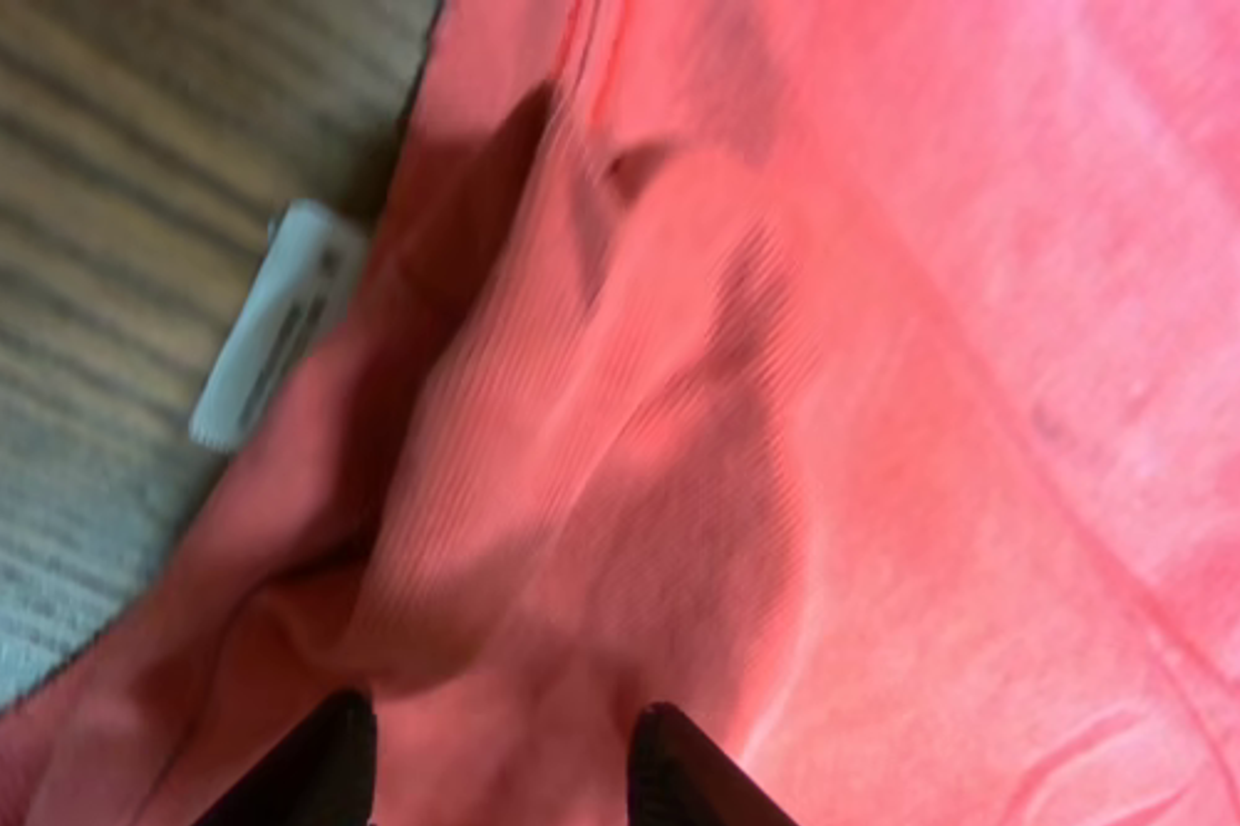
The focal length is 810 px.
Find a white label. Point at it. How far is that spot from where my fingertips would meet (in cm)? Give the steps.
Where the fingertips would meet: at (501, 734), depth ≈ 9.5 cm
White label: at (311, 271), depth ≈ 9.9 cm
Forward = object depth − fingertip depth = 9.9 − 9.5 = 0.4 cm
Right of the fingertips ≈ -2.3 cm
Down from the fingertips ≈ -5.6 cm
Total distance = √(forward² + right² + down²) = √(0.4² + (-2.3)² + (-5.6)²) = 6.1 cm
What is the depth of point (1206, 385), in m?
0.137
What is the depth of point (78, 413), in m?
0.098
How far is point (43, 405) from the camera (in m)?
0.097
